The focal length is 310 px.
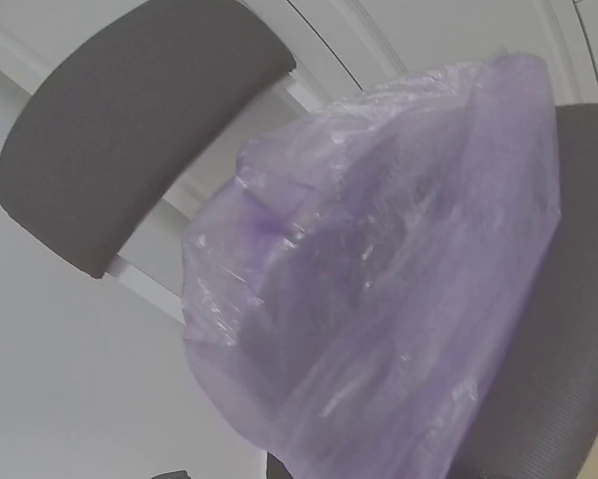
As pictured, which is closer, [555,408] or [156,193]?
[555,408]

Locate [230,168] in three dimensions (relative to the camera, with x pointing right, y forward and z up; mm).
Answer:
(-124, 578, 130)

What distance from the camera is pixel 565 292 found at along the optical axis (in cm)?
13.6

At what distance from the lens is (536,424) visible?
10.1 cm

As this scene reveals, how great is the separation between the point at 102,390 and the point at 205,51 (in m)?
0.56

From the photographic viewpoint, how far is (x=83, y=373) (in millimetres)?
477

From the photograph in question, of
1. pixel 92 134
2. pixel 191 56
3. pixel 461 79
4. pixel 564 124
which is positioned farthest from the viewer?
pixel 191 56

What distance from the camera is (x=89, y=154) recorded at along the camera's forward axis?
0.32 metres

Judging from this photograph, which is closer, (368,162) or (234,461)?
(368,162)

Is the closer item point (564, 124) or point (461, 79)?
point (564, 124)

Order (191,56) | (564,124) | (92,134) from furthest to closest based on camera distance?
1. (191,56)
2. (92,134)
3. (564,124)

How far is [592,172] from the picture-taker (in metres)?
0.17

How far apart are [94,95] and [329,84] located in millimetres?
331

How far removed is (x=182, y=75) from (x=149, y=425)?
57.8cm

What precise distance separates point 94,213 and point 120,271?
0.249ft

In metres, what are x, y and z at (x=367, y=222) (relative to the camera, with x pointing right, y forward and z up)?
(0.052, 0.240, 0.014)

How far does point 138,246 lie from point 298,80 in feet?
1.48

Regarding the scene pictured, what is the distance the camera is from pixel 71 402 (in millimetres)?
424

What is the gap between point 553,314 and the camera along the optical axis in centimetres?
13.3

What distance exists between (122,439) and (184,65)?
0.58 metres

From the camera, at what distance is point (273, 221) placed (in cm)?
26.0

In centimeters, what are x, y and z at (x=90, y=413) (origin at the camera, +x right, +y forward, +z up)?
(-37.5, 43.6, -27.6)

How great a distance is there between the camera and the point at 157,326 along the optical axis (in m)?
0.67
